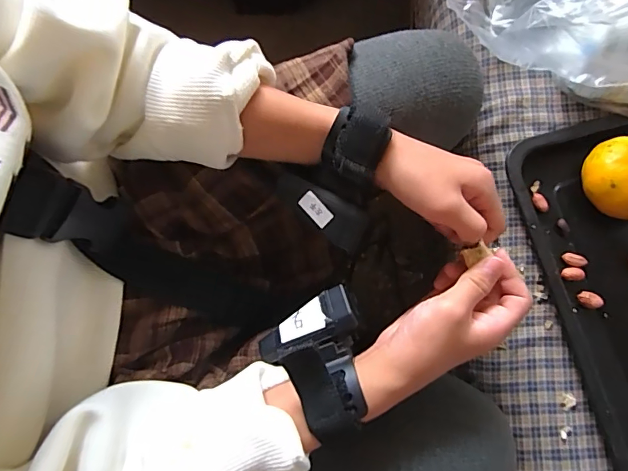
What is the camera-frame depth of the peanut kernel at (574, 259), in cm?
36.4
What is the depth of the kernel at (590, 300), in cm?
36.0
